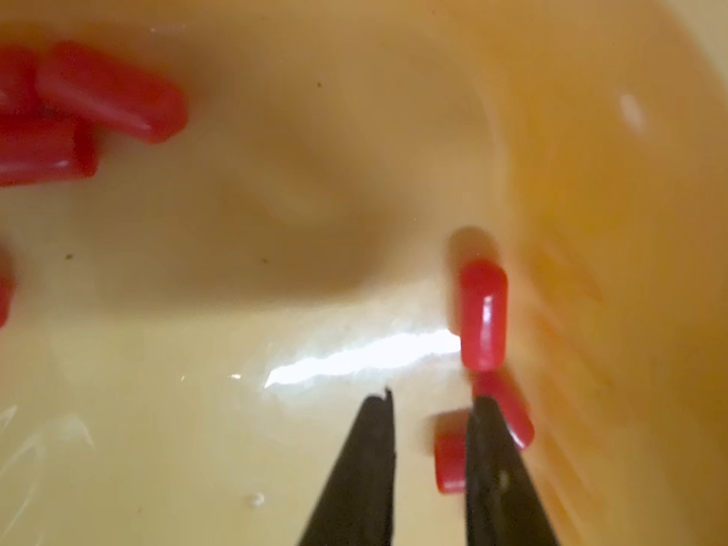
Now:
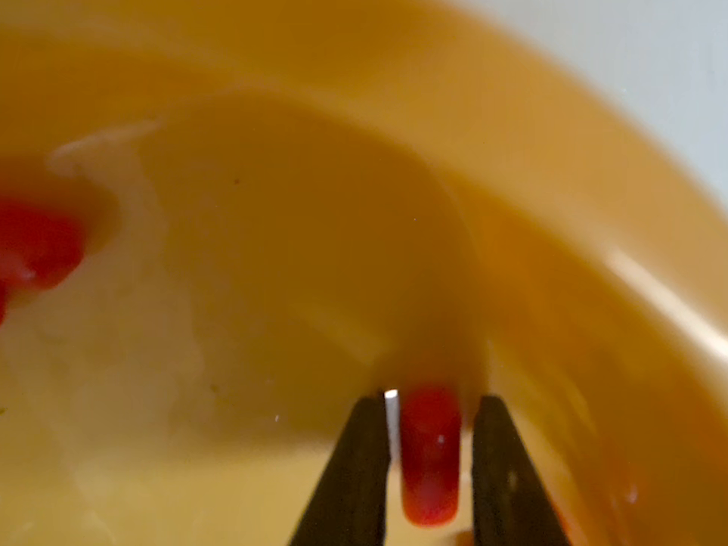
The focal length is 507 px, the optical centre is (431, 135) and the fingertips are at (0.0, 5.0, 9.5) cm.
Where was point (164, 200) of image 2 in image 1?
[257, 91]
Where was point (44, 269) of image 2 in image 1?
[158, 126]
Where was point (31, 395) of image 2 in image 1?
[101, 244]
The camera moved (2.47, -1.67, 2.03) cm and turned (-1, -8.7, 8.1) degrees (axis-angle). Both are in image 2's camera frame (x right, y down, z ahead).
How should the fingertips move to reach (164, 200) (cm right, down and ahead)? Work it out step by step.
In image 1: (257, 91)
Lens distortion: small
Without the rotation = (257, 91) rotated by (1, 8.7, -8.1) degrees = (334, 103)
Shift in x = 334 - 164 = 170 px
Pixels from centre = 334 - 431 = -97 px
Depth = (focal length * move right - pixels from centre * move ahead) / shift = (507 * 2.47 - (-97) * 2.03) / 170 = (1252.29 - (-196.91)) / 170 = 1449.2 / 170 = 8.5 cm
Right of the camera = (x - centre x) * depth / focal length = (164 - 431) * 8.5 / 507 = -4.5 cm
Down from the camera = (y - centre y) * depth / focal length = (200 - 135) * 8.5 / 507 = 1.1 cm
From the fingertips = (right, down, depth) - fingertips = (-4.5, 1.1, 8.5) - (0.0, 5.0, 9.5) = (-4.5, -3.9, -1.0) cm
Between the fingers? no
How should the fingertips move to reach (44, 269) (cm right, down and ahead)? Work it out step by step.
In image 1: (158, 126)
Lens distortion: small
Without the rotation = (158, 126) rotated by (1, 8.7, -8.1) degrees = (251, 149)
Shift in x = 251 - 44 = 207 px
Pixels from centre = 251 - 431 = -180 px
Depth = (focal length * move right - pixels from centre * move ahead) / shift = (507 * 2.47 - (-180) * 2.03) / 207 = (1252.29 - (-365.4)) / 207 = 1617.69 / 207 = 7.8 cm
Right of the camera ≈ -6.0 cm
Down from the camera ≈ 1.9 cm
From the fingertips = (right, down, depth) - fingertips = (-6.0, 1.9, 7.8) - (0.0, 5.0, 9.5) = (-6.0, -3.1, -1.7) cm
Between the fingers? no
